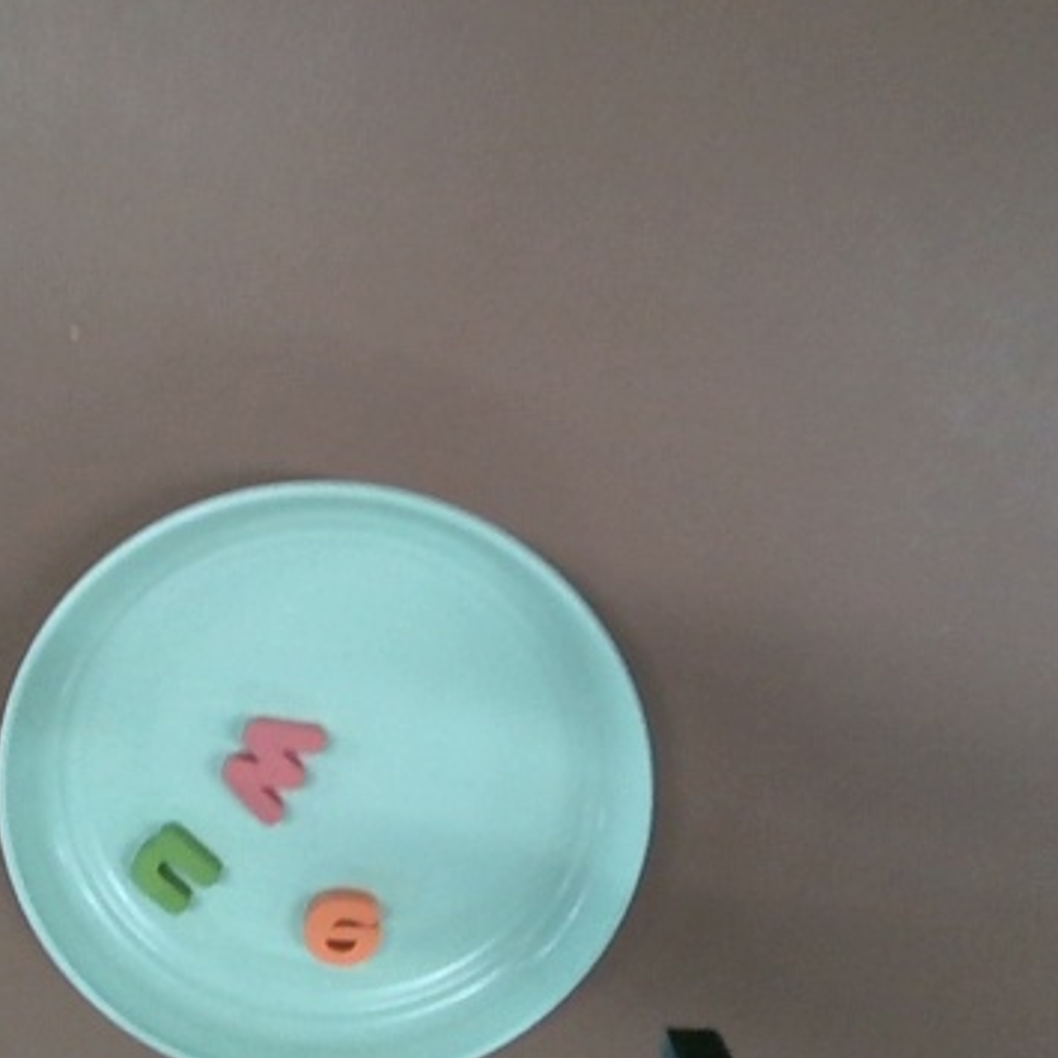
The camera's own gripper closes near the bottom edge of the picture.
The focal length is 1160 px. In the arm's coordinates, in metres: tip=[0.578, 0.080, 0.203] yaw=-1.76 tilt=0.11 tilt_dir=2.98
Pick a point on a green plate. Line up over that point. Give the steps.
Green plate: at (78, 660)
Spot straight below the gripper: (362, 678)
Offset right in the picture ≈ -0.085 m
Offset up in the picture ≈ 0.010 m
Picture right, in the arm's axes = (cos(yaw), sin(yaw)) = (cos(-1.76), sin(-1.76)) = (-0.188, -0.982)
Picture up, in the arm's axes = (-sin(yaw), cos(yaw)) = (0.982, -0.188)
Move = offset right * picture right + offset up * picture up = -0.085 * (-0.188, -0.982) + 0.010 * (0.982, -0.188) = (0.026, 0.082) m
Target = tip + move = (0.578, 0.080) + (0.026, 0.082) = (0.604, 0.162) m
Length of the move = sqrt(0.026^2 + 0.082^2) = 0.086 m
Lined up before moving (within 0.02 m)? 0.086 >= 0.02, so no
